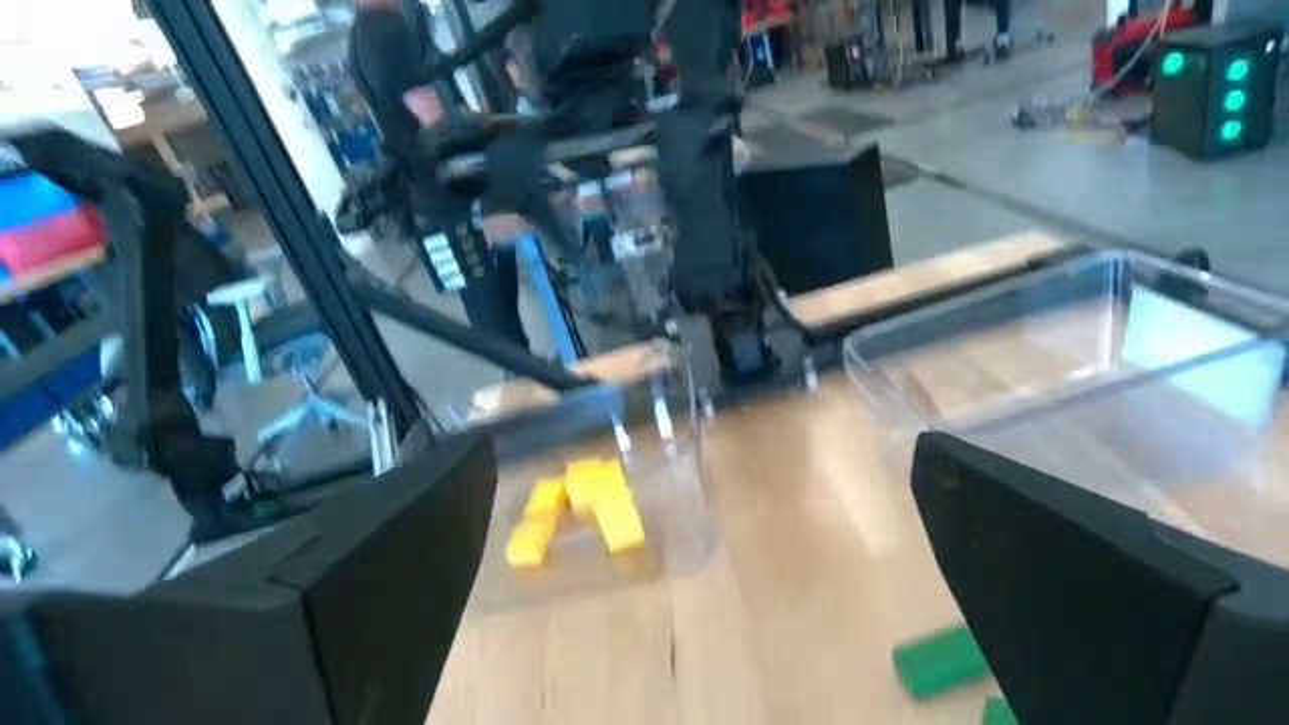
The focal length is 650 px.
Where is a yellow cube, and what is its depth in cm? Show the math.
Location: (534, 532)
Endpoints: (519, 567), (539, 519)
Apparent span = √((539 − 519)² + (567 − 519)²) = 52 px
Actual span ≈ 4.4 cm
Distance from the camera = focal length × actual span ÷ apparent span = 650 × 4.4 ÷ 52 = 55.0 cm
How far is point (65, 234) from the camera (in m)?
2.961
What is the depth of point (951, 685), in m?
0.343
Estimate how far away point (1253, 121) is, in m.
2.711
